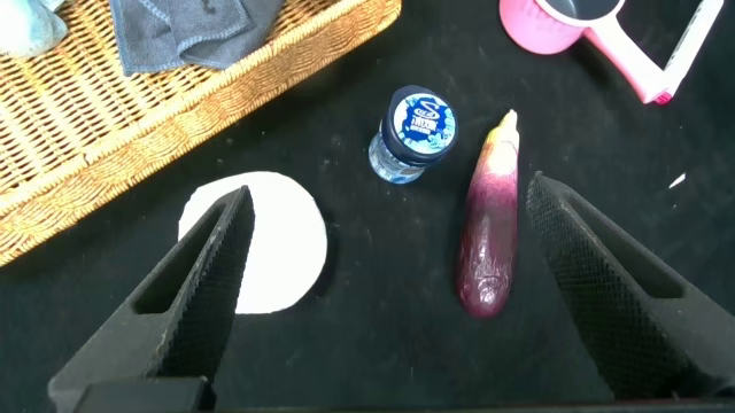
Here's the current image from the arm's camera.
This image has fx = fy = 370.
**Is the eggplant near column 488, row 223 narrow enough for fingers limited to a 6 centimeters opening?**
yes

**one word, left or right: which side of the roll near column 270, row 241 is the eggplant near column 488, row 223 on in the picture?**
right

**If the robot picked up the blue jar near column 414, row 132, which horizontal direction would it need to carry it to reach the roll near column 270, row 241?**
left

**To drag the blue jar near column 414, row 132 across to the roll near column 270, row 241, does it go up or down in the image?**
down

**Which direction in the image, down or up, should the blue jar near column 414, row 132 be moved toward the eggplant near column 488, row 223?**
down

